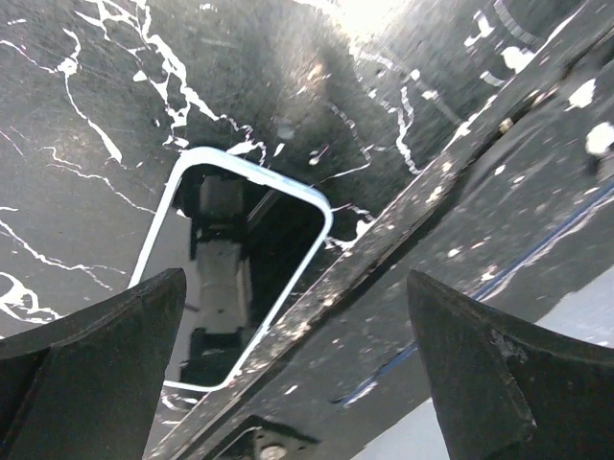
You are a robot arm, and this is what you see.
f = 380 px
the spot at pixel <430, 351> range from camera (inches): 4.9
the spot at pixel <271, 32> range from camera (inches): 5.6
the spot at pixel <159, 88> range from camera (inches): 5.8
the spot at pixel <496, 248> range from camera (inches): 8.6
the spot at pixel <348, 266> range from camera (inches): 8.5
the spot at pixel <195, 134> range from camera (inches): 6.3
